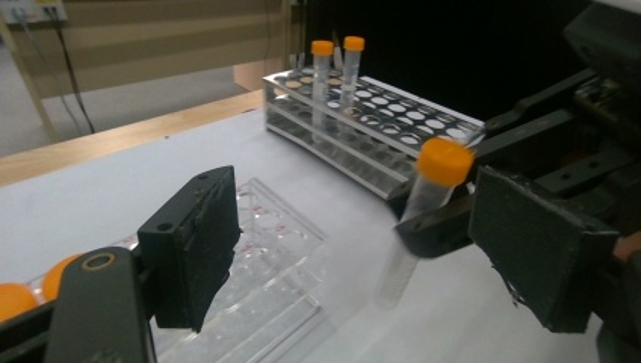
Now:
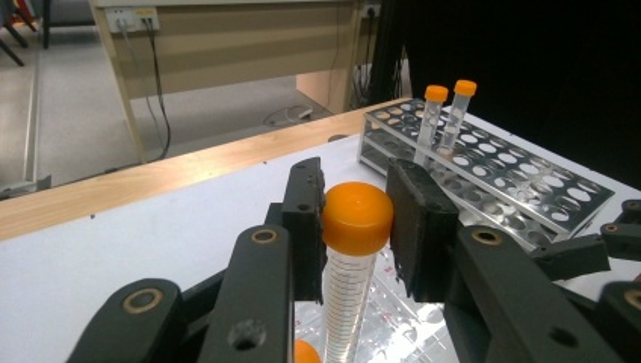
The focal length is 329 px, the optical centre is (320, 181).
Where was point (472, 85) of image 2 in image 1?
[360, 40]
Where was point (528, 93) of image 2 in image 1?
[448, 68]
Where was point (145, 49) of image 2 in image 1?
[53, 42]
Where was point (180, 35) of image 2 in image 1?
[93, 26]
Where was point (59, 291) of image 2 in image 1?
out of view
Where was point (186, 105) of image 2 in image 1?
[115, 105]
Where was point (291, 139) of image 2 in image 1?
[201, 116]
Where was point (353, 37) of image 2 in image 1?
[284, 25]
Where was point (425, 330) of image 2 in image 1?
hidden
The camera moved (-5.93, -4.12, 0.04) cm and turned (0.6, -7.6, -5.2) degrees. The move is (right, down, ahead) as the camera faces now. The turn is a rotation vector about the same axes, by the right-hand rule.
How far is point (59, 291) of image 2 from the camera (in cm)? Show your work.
Match in image 1: out of view, so can't triangulate
Depth ≈ 26.6 cm
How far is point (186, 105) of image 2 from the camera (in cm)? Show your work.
Match in image 1: (115, 105)
Lens distortion: small
With the camera's turn undone = (115, 105) rotated by (-0.6, 7.6, 5.2) degrees = (178, 99)
Shift in x = 178 - 186 = -8 px, too small to triangulate
Depth ≈ 213.2 cm
